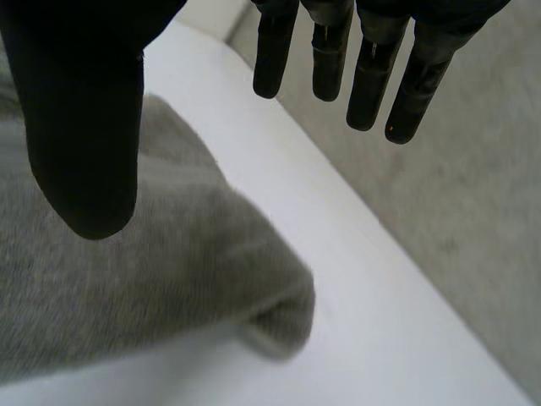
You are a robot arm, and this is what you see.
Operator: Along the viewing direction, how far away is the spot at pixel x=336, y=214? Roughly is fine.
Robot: Roughly 60 cm from the viewpoint.
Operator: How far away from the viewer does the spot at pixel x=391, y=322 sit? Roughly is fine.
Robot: Close to 46 cm.
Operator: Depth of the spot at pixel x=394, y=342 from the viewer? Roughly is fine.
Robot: Roughly 43 cm from the viewpoint.
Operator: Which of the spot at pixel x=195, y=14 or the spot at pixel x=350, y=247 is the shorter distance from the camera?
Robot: Looks like the spot at pixel x=350, y=247.
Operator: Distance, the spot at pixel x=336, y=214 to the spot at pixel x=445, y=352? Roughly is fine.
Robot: roughly 27 cm
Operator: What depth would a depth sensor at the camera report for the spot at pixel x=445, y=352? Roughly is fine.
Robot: 49 cm, roughly.
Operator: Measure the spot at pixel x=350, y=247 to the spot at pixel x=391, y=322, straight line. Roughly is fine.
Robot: Around 13 cm.
